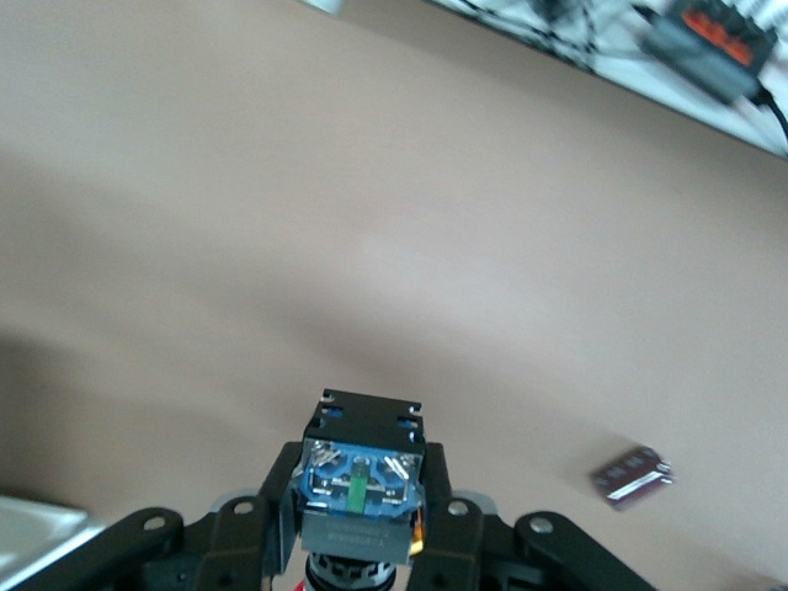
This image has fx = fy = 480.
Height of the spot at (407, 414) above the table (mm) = 246
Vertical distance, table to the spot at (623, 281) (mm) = 0
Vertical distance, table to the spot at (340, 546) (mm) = 262
